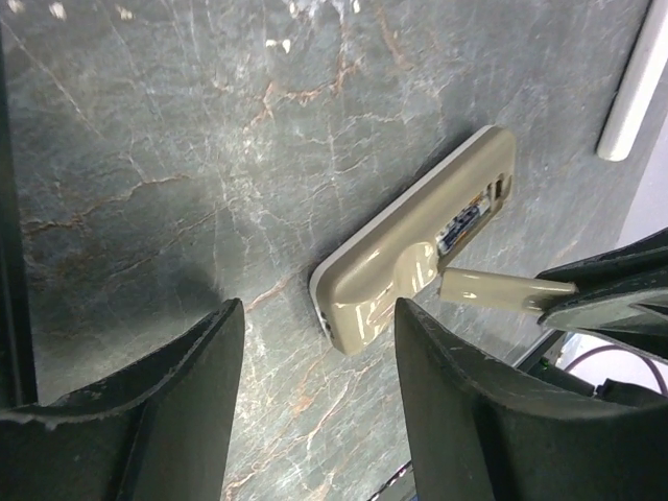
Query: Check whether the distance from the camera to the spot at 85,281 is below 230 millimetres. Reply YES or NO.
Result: YES
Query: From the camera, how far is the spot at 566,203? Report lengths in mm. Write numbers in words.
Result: three hundred ninety-six millimetres
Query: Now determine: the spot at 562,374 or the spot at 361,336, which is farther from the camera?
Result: the spot at 562,374
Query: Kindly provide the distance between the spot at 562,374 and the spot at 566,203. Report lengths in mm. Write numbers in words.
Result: two hundred fourteen millimetres
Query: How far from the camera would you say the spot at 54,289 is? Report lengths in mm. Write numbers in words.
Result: one hundred nine millimetres
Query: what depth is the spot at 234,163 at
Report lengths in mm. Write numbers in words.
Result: one hundred thirty-three millimetres
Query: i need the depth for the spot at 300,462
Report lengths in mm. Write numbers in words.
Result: two hundred twenty-seven millimetres
